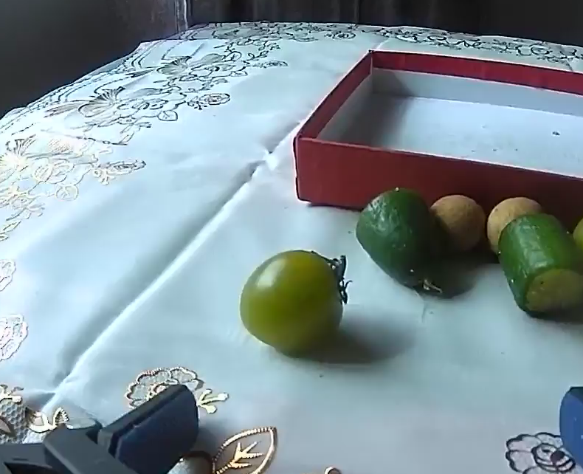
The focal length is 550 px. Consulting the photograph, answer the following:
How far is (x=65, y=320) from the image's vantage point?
0.679 ft

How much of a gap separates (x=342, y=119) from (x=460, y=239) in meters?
0.137

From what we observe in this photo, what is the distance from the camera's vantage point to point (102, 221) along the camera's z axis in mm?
272

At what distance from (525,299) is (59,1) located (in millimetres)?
827

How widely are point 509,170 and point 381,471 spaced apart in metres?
0.141

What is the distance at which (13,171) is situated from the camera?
33.7cm

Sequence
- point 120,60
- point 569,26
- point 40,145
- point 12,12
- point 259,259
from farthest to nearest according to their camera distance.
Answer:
point 569,26
point 12,12
point 120,60
point 40,145
point 259,259

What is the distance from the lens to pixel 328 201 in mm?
267

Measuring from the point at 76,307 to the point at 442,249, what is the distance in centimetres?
15.1

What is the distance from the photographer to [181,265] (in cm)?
23.6

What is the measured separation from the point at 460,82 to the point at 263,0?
48.4 cm

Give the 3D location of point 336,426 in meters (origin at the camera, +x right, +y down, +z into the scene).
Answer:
(0.012, 0.056, 0.157)

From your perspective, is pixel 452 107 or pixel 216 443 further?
pixel 452 107

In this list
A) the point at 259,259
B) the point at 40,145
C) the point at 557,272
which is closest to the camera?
the point at 557,272

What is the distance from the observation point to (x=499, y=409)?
0.512 ft

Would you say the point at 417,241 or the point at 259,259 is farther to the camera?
the point at 259,259

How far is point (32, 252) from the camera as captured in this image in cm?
25.2

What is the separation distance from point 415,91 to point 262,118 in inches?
4.60

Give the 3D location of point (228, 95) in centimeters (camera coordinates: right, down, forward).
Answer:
(-5.2, -11.1, 42.5)

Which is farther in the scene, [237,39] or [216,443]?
[237,39]

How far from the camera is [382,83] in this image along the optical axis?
1.316ft

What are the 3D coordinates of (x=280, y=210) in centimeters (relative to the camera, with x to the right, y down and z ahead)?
(-0.5, -1.3, 26.9)

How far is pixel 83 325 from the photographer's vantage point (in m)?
0.204
